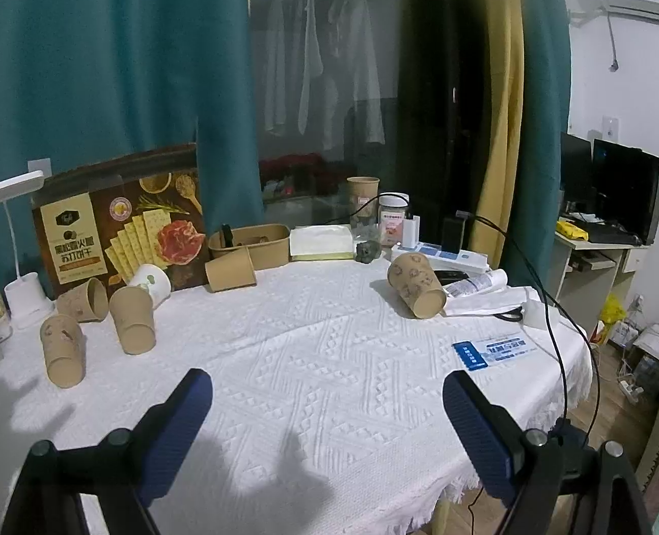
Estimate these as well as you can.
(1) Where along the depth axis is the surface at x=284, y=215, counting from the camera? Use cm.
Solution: 103.9 cm
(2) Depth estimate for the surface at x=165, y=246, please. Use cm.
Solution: 49.9 cm
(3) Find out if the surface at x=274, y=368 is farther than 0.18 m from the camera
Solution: Yes
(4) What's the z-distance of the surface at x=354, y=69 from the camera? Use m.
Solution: 1.204 m
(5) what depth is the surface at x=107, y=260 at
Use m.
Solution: 0.454 m
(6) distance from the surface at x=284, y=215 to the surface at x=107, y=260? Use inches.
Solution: 25.7 in
